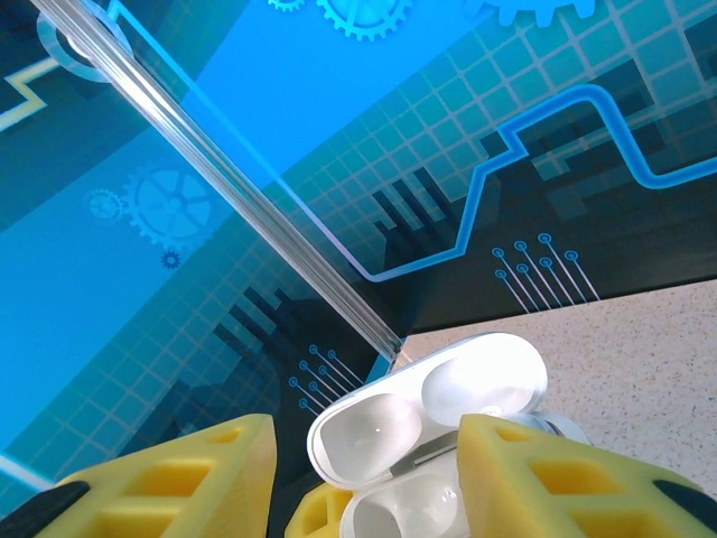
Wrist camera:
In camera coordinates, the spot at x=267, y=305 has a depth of 79 cm.
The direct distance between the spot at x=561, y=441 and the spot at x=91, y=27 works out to 84 cm.
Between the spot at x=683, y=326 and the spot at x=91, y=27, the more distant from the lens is the spot at x=91, y=27.
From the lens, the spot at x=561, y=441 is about 8 cm away.
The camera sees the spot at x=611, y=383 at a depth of 52 cm.
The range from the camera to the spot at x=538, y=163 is 53 cm.
